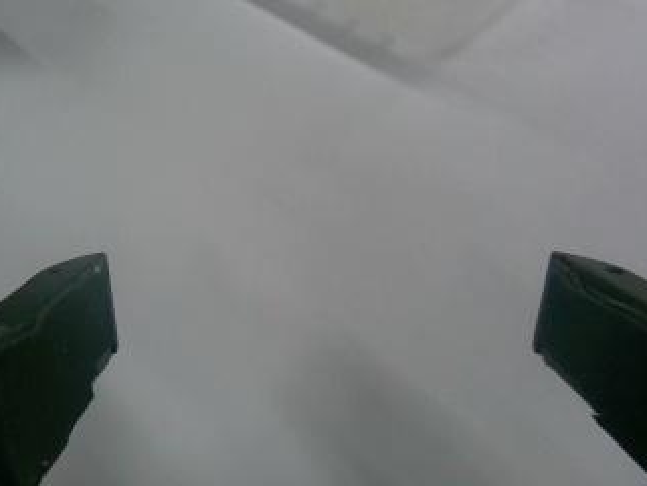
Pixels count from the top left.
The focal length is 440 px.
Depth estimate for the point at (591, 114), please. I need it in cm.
21.4
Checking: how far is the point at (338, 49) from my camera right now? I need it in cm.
23.5
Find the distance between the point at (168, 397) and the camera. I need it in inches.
5.5
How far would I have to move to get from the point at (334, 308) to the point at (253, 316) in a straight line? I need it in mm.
29
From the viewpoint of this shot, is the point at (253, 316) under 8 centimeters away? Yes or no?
no
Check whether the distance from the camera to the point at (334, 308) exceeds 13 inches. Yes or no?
no
